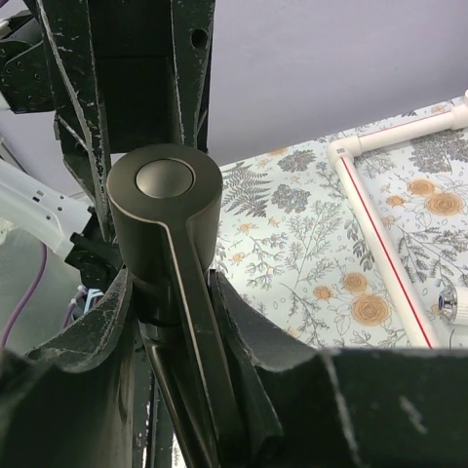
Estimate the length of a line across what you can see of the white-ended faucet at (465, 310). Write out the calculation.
Physical size ≈ 3.6 cm
Edge pixels: (465, 288), (465, 326)
Apparent size = 326 - 288 = 38 px
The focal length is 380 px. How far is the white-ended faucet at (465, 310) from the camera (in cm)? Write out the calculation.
Depth = focal length × physical size / apparent size = 380 × 3.6 / 38 = 36.0 cm
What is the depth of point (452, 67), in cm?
63.3
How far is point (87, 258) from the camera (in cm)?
46.5
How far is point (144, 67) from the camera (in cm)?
18.5
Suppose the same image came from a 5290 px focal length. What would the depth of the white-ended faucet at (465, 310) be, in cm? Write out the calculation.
Depth = focal length × physical size / apparent size = 5290 × 3.6 / 38 = 501.2 cm
